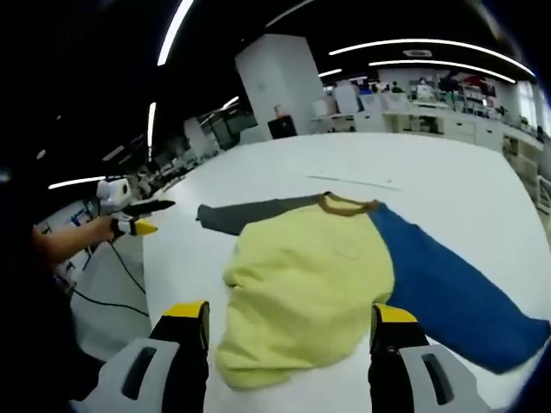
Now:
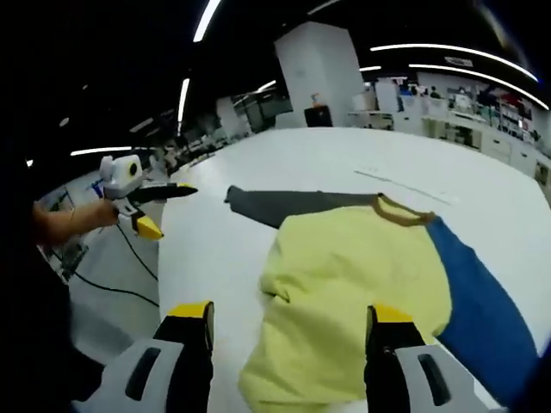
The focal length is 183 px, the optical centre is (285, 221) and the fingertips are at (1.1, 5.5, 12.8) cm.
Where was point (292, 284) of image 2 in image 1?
[247, 276]
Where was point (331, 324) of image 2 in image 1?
[282, 304]
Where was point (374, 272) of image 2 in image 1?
[319, 259]
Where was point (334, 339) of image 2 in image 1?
[286, 315]
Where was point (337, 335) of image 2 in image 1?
[289, 311]
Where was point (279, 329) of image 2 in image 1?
[239, 310]
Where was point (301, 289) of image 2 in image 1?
[256, 279]
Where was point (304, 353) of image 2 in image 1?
[261, 328]
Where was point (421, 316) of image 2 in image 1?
[363, 289]
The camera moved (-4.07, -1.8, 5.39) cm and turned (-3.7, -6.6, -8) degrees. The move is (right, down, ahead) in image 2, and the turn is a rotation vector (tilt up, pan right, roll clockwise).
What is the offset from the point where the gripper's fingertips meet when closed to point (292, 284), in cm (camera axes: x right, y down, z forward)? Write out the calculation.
Match in image 1: (247, 276)
Lens distortion: too large to triangulate
Depth by eye ≈ 19.4 cm
Right of the camera ≈ 0.7 cm
Down from the camera ≈ 7.0 cm
Offset = (right, down, depth) - fingertips = (0.7, 7.0, 19.4) - (1.1, 5.5, 12.8) = (-0.4, 1.5, 6.6) cm
Between the fingers? no
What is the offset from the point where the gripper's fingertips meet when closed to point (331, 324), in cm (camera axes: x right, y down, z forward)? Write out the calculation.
Match in image 1: (282, 304)
Lens distortion: too large to triangulate
Depth by eye ≈ 15.3 cm
Right of the camera ≈ 4.4 cm
Down from the camera ≈ 10.0 cm
Offset = (right, down, depth) - fingertips = (4.4, 10.0, 15.3) - (1.1, 5.5, 12.8) = (3.3, 4.5, 2.5) cm
Between the fingers? no
